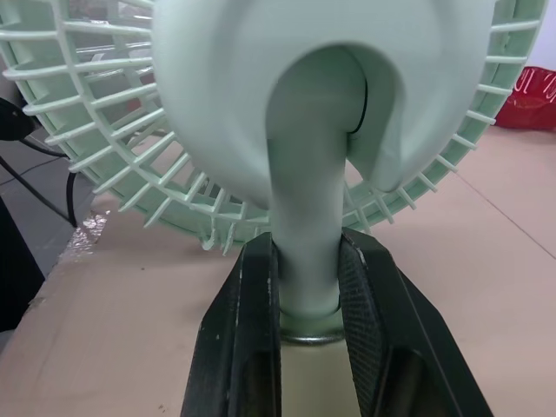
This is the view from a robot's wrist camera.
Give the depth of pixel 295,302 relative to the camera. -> Around 9.3 centimetres
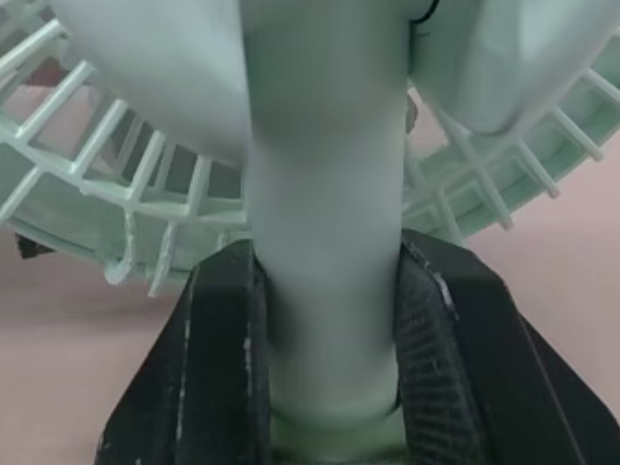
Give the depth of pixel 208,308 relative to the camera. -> Around 7.2 centimetres
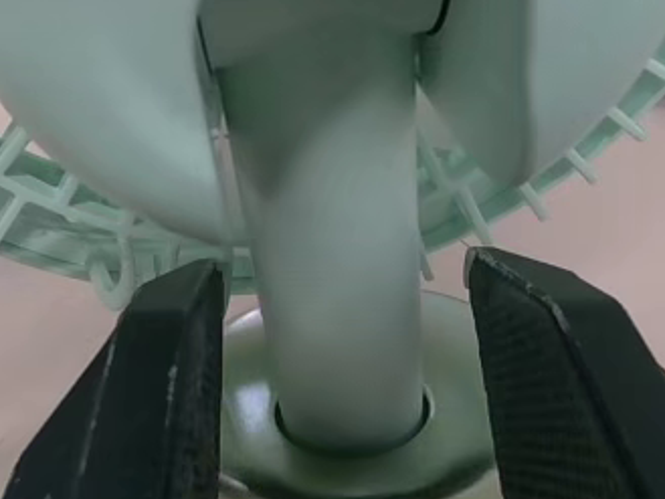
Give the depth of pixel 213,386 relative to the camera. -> Around 8.0 centimetres
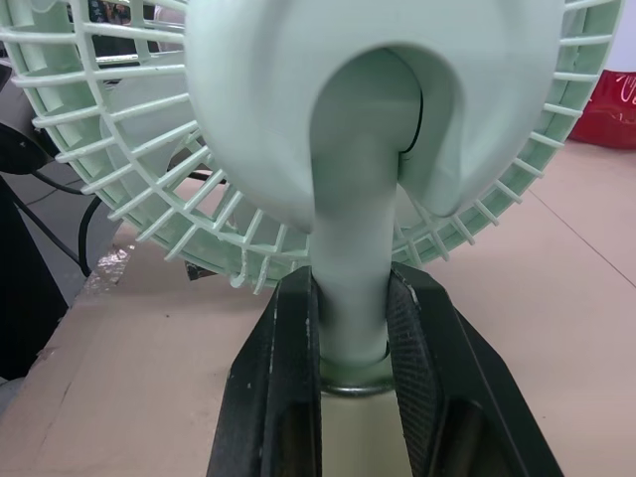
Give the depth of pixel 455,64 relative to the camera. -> Around 5.5 centimetres
